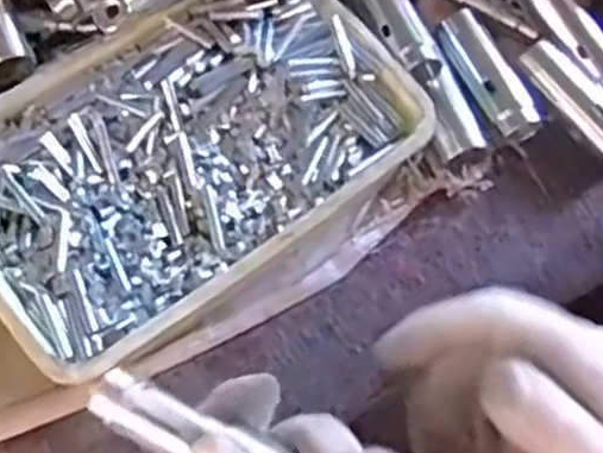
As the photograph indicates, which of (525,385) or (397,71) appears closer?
(525,385)

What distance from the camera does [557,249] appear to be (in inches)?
15.80

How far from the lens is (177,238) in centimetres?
36.3

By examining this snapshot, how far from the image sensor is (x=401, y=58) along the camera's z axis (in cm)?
39.2

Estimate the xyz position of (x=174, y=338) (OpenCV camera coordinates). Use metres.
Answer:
(-0.054, 0.047, 0.356)

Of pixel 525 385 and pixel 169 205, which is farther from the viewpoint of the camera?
pixel 169 205

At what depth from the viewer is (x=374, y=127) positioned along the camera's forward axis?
1.243ft

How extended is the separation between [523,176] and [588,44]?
0.241ft

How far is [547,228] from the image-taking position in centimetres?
40.0

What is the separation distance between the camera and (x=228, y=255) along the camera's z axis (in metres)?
0.36

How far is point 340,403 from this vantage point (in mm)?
364

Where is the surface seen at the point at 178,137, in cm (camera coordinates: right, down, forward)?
(-5.5, -4.0, 37.7)

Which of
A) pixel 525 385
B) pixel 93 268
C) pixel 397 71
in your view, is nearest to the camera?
pixel 525 385

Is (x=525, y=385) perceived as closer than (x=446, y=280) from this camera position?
Yes

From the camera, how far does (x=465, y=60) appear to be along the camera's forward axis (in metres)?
0.41

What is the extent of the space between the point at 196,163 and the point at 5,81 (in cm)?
9.9

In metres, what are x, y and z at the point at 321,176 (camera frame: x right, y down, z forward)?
(0.009, -0.022, 0.374)

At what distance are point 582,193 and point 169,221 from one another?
195 mm

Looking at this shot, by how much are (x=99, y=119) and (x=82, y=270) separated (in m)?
0.07

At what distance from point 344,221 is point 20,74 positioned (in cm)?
16.5

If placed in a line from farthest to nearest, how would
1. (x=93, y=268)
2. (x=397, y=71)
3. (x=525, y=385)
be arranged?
(x=397, y=71), (x=93, y=268), (x=525, y=385)

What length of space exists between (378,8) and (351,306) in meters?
0.14

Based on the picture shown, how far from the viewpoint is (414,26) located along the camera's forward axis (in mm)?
399
